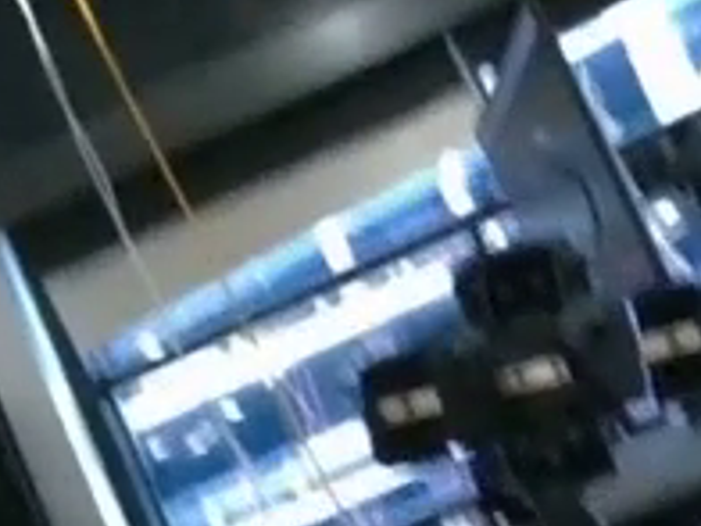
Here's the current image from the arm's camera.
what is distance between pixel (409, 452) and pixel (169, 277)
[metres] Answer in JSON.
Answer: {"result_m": 3.54}
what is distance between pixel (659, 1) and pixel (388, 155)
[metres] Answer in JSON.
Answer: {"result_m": 1.07}
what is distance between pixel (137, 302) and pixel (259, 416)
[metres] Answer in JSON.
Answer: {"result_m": 0.58}
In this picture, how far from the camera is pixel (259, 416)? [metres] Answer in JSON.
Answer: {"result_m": 3.97}
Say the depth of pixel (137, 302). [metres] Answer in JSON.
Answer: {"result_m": 4.09}
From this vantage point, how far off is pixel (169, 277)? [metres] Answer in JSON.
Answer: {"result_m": 4.09}
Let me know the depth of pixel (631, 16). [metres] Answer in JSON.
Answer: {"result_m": 4.01}
